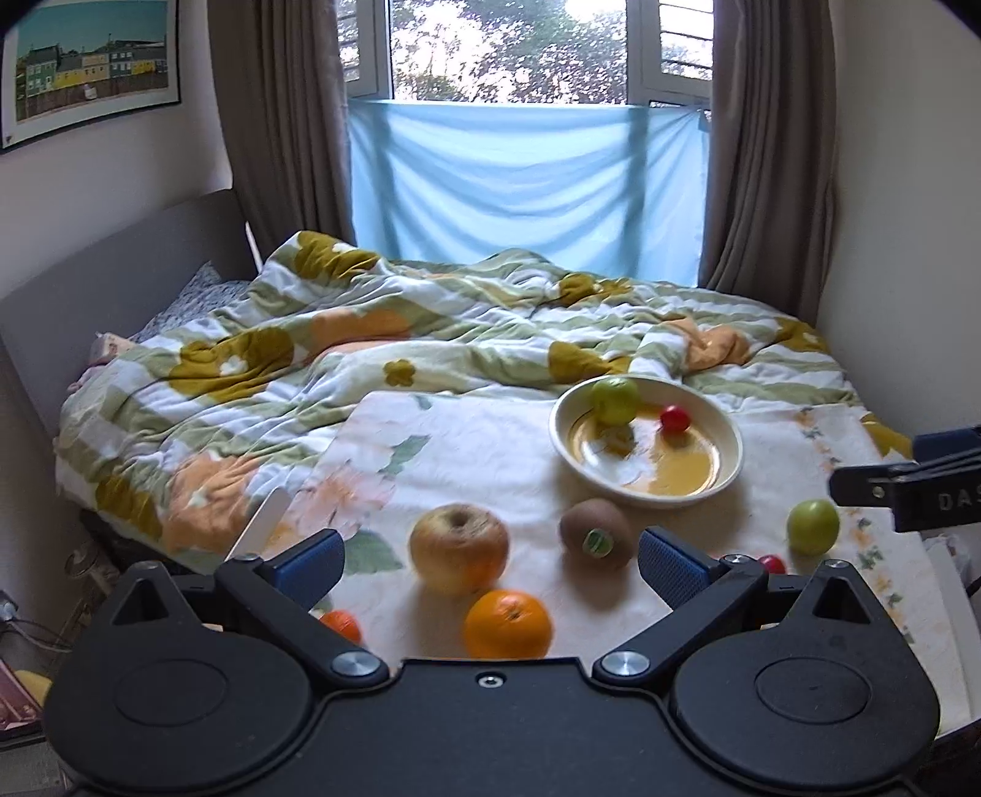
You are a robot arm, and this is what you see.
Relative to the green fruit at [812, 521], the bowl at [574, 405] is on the left in the image.
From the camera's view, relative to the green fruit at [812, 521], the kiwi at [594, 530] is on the left.
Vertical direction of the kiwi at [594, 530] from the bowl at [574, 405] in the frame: down
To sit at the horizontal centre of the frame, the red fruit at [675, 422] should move left.
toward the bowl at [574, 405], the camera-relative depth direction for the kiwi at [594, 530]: farther
